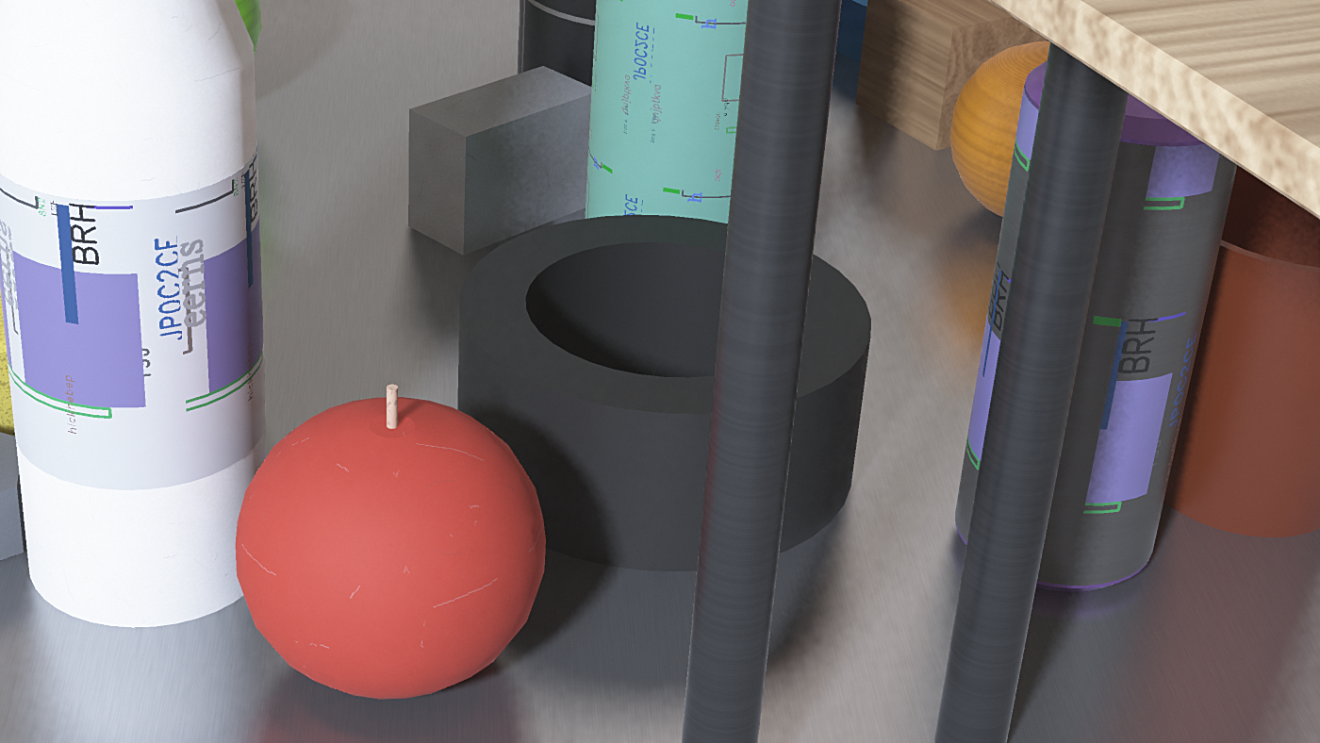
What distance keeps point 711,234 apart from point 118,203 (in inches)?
8.02

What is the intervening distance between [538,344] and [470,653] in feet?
0.339

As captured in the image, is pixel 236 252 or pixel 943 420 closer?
pixel 236 252

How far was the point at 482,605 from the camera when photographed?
1.563 ft

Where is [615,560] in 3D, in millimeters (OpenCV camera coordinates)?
(-12, 49, 556)

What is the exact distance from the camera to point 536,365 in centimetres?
54.8

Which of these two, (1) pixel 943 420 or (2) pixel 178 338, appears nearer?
(2) pixel 178 338

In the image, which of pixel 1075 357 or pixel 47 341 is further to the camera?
pixel 47 341

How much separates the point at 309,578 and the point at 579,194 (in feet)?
0.949

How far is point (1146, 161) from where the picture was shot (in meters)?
0.494

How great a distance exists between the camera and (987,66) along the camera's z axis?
73.3cm

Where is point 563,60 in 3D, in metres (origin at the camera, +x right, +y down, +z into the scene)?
(-0.033, -0.107, 0.738)

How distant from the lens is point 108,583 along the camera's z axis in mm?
515

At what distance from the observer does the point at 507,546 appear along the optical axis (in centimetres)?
48.0

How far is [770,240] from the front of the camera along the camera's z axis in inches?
15.67

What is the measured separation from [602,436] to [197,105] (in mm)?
136

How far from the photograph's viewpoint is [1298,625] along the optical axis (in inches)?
21.81

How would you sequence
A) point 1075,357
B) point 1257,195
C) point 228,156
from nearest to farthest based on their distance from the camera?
point 1075,357 < point 228,156 < point 1257,195

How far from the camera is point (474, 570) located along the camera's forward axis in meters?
0.473

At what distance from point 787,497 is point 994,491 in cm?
10.4

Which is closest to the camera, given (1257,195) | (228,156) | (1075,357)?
(1075,357)

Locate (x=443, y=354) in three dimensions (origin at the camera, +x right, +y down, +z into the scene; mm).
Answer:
(-65, -5, 646)

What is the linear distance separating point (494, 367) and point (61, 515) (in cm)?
11.3
